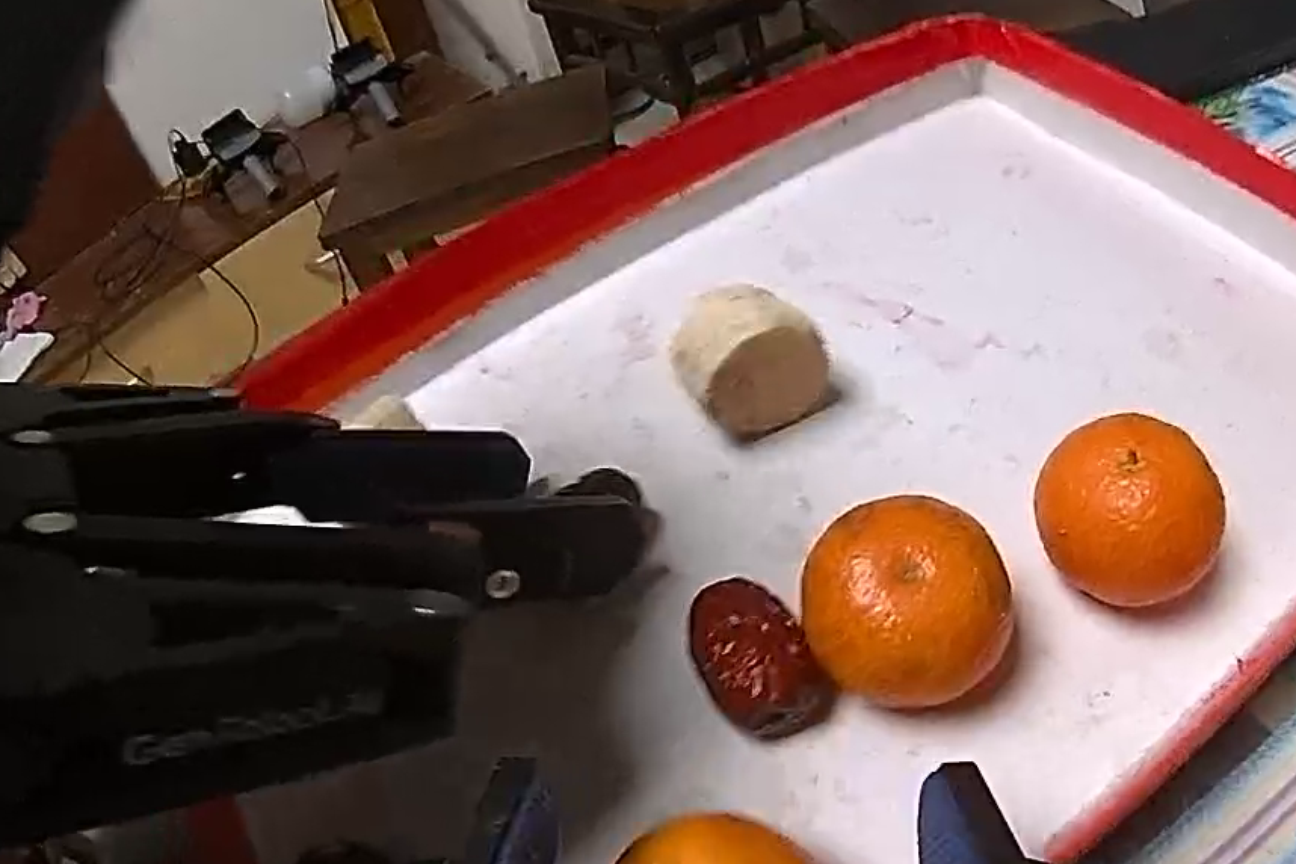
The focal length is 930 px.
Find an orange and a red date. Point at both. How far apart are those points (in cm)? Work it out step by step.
Orange: at (902, 591), depth ≈ 14.7 cm
Red date: at (751, 653), depth ≈ 15.9 cm
Difference in the image plane ≈ 2.6 cm
Depth difference = 15.9 - 14.7 = 1.2 cm
Straight-line distance = √(difference in the image plane² + depth difference²) = √(2.6² + 1.2²) = 2.9 cm
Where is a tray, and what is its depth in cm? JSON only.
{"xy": [1020, 243], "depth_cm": 23.9}
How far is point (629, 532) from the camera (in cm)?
18.0
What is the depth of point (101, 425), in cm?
13.5
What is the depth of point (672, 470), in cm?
21.1
